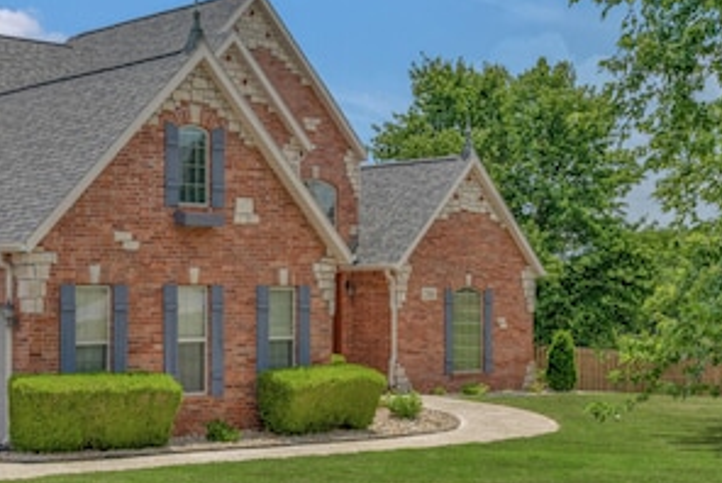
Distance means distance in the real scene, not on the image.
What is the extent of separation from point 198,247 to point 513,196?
29882 millimetres

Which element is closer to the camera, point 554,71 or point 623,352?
point 623,352

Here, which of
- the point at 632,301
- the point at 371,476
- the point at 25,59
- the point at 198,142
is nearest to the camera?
the point at 371,476

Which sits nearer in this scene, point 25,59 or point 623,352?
point 623,352

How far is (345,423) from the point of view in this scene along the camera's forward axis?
25.3 metres

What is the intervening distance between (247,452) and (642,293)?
31.6 metres

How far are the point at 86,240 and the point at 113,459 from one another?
3837 mm

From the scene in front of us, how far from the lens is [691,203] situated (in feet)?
63.1

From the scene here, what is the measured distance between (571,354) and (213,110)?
20.4 m

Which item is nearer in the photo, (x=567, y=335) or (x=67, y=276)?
(x=67, y=276)

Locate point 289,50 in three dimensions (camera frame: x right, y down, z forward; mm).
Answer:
(-1871, -4928, 33541)

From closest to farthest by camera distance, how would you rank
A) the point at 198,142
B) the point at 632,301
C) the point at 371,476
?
1. the point at 371,476
2. the point at 198,142
3. the point at 632,301

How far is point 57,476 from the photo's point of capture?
58.6 feet

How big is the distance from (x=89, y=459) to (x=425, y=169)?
66.9ft

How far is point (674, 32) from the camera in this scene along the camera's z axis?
1563 centimetres

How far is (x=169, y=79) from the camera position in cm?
2268

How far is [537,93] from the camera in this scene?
5432 centimetres

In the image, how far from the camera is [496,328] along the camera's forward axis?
126 feet

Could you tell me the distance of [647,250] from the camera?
5028 cm

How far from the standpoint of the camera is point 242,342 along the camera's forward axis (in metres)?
24.1

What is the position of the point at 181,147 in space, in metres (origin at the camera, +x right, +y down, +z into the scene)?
(-3.23, -1.70, 23.19)

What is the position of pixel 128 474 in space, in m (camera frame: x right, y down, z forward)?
(-3.36, 3.38, 18.38)

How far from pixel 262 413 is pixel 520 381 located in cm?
1618
